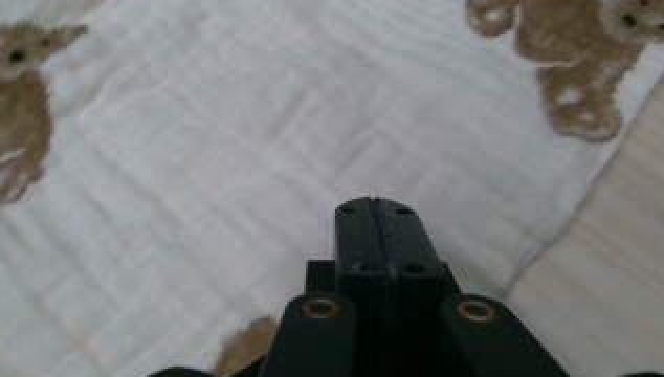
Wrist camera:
camera to the spot at pixel x=300, y=189 distance pls
[inches] Just the number.
5
What's the depth to the spot at pixel x=466, y=264 (inches)? Just the number.
5
what is distance of the spot at pixel x=541, y=264 to the camera
[inches] Just the number.
5
Camera distance of the spot at pixel x=635, y=65 (inches)? Just the number.
6
depth of the spot at pixel x=520, y=210
[inches] Just the number.
5
How far does the camera sit from the spot at pixel x=63, y=5 (inches)? Just the number.
7
